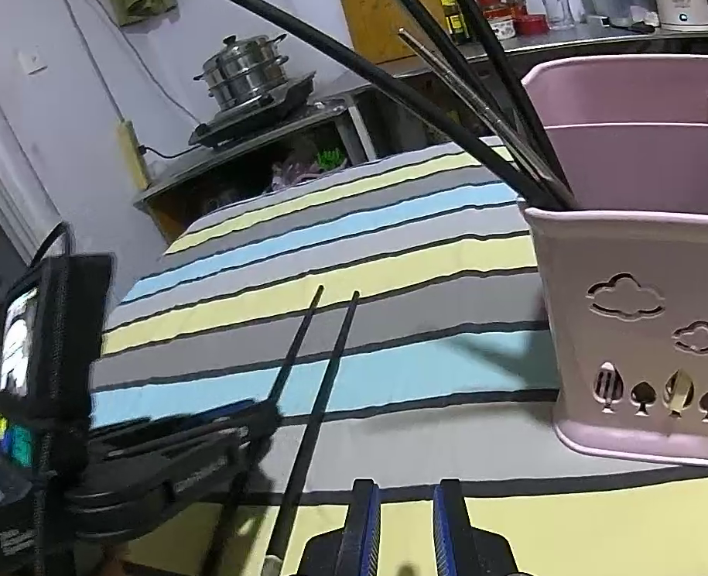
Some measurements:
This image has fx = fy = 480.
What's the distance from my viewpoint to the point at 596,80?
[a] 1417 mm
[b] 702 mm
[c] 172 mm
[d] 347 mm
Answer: c
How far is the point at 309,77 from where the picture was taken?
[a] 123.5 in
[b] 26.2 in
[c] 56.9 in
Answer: c
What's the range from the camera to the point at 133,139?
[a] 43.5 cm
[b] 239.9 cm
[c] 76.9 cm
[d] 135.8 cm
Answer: d
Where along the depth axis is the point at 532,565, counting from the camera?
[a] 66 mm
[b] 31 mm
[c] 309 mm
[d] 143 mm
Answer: d
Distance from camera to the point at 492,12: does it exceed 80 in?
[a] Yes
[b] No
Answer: b
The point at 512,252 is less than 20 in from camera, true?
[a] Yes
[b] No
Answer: a
